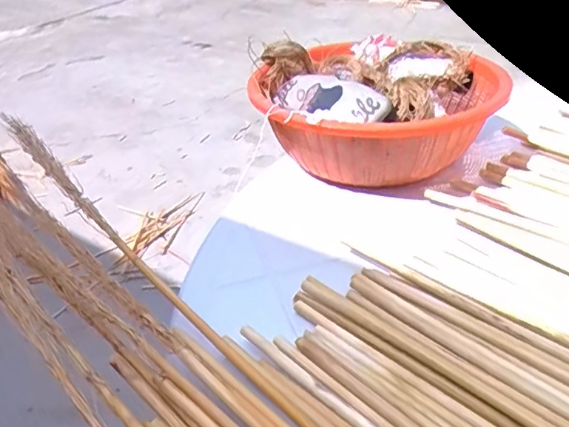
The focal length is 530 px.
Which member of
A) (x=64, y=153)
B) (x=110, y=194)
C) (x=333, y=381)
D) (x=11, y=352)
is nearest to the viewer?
(x=333, y=381)

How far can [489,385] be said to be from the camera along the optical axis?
1.111 feet

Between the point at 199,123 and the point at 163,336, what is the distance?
179.1cm

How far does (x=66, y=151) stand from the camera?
7.020 ft

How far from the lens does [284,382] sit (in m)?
0.35

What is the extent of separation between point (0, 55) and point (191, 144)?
1.27 m

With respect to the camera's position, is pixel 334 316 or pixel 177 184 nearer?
pixel 334 316

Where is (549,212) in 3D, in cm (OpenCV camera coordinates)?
(24.2, -0.1, 48.7)

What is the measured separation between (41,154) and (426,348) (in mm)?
428

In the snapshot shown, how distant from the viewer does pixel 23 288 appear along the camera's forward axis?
0.42 metres

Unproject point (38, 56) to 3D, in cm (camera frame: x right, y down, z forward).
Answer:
(-117.4, -74.9, 250.8)

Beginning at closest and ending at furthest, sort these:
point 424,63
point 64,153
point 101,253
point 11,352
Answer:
point 424,63
point 11,352
point 101,253
point 64,153

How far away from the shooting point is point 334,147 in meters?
0.49

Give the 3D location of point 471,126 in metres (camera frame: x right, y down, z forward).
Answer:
(0.174, -0.080, 0.493)

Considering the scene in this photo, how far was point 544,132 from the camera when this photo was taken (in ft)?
1.97

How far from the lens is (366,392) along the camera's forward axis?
33.5 centimetres

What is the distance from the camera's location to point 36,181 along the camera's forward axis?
6.770 feet

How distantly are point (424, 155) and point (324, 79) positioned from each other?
0.413 feet

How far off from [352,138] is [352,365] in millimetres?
213

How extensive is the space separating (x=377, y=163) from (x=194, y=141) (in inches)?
62.58

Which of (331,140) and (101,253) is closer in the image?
(331,140)

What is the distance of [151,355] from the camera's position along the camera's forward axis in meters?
0.34

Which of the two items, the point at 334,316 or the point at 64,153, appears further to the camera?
the point at 64,153
